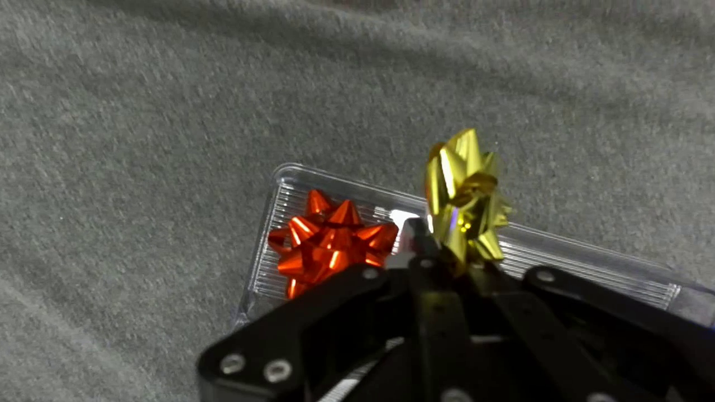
Depth of point (604, 191) from the viewer?
243 millimetres
For this image, determine the depth of the shiny gold ribbon bow at (466, 197).
134 millimetres
I need to know which is nearer the camera, point (435, 261) or point (564, 338).
point (564, 338)
